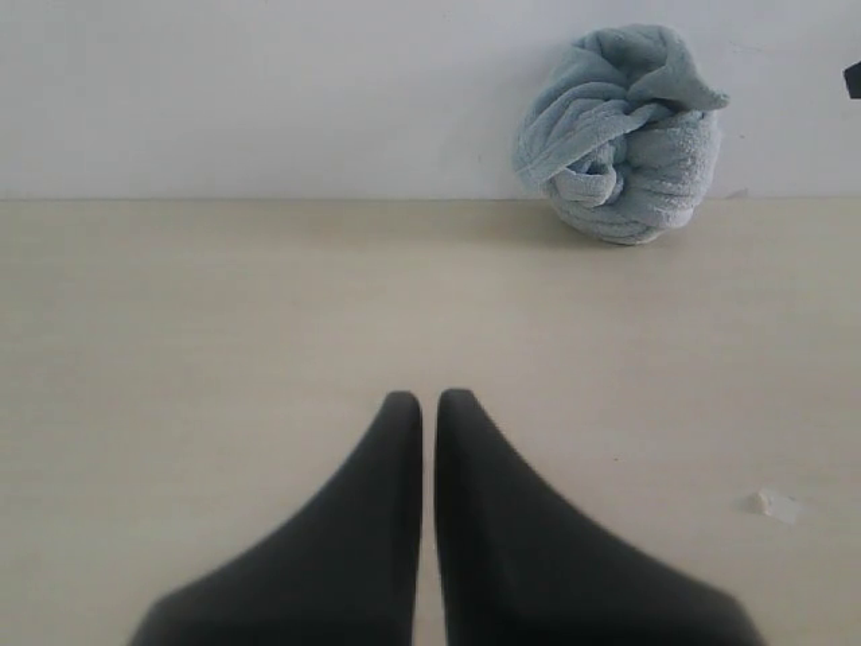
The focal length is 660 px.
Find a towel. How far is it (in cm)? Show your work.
Location: (620, 135)
Edge pixels: (573, 225), (684, 43)
Span in pixels = sqrt((684 - 573)^2 + (225 - 43)^2) = 213 px
Physical span: about 17.4 cm
Distance from the camera = focal length * physical span / span in pixels = 660 * 17.4 / 213 = 53.9 cm
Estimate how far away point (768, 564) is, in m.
0.32
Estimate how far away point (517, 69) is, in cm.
62.3
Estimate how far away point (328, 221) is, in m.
0.66
